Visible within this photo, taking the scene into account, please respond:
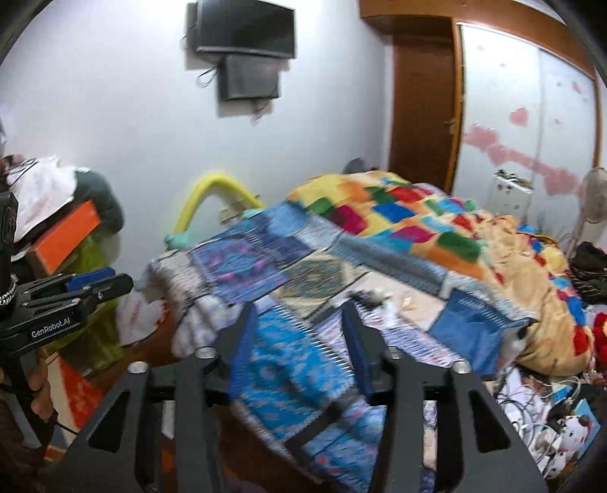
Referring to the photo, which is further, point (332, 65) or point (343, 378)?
point (332, 65)

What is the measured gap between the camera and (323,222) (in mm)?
852

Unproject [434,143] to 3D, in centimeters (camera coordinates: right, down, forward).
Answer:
(160.7, -125.6, 216.8)

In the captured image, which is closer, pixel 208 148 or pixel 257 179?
pixel 208 148

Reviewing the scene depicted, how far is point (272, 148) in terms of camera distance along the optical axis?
4.884 ft

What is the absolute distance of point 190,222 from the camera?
4.136 feet

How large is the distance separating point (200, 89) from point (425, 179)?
2.574 m

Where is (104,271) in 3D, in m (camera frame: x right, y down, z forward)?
(-0.188, 0.020, 0.172)

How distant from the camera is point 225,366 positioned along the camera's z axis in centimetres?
7.5

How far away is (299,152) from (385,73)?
5.930ft

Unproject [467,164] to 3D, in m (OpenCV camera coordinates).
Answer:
(1.515, -0.766, 1.565)

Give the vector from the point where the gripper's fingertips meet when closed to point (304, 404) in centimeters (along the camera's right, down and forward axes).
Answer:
(1.3, 24.0, 22.9)

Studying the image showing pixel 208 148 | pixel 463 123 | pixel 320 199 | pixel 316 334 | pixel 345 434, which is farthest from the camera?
pixel 463 123

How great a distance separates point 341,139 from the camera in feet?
6.540

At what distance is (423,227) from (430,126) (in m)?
2.221

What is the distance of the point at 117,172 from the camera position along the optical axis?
83.9 cm

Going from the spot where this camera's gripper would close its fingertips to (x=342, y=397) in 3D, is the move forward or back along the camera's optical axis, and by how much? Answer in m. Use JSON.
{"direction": "forward", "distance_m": 0.201}

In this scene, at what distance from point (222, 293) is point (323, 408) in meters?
0.337

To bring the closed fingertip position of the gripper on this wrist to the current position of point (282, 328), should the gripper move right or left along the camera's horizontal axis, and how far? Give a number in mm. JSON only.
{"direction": "left", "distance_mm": 29}

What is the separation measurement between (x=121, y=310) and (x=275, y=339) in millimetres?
883

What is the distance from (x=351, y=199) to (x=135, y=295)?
103.6 cm

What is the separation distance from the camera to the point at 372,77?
6.413 feet

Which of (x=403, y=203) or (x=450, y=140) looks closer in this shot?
(x=403, y=203)

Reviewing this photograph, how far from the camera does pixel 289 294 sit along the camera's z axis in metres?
0.547

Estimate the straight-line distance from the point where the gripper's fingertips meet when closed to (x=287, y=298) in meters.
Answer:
0.414

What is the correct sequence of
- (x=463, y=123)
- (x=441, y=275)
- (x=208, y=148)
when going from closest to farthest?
(x=441, y=275) → (x=208, y=148) → (x=463, y=123)

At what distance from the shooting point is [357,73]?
1.768m
